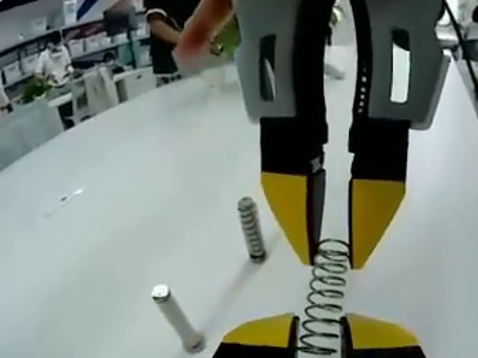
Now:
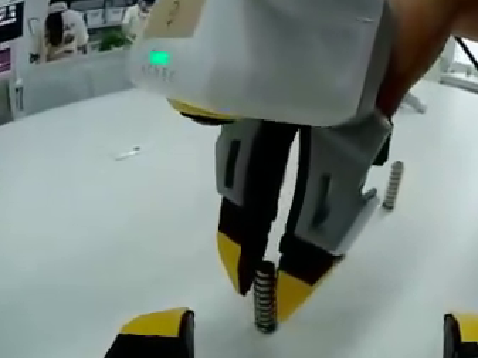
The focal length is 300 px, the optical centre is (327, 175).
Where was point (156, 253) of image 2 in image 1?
[95, 302]
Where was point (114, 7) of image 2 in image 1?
[28, 56]
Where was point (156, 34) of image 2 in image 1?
moved
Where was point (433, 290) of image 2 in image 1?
[371, 269]
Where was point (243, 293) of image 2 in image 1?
moved
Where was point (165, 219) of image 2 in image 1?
[97, 265]
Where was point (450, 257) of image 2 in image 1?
hidden
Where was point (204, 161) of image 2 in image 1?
[126, 192]
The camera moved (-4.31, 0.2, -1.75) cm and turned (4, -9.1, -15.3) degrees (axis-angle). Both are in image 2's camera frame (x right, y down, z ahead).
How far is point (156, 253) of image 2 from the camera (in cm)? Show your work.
Same point in image 1: (95, 302)
Lens distortion: too large to triangulate
Depth by eye ~ 22.8 cm
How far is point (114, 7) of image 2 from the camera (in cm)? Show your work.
Same point in image 1: (28, 56)
Lens distortion: too large to triangulate
Depth by eye ~ 302.8 cm
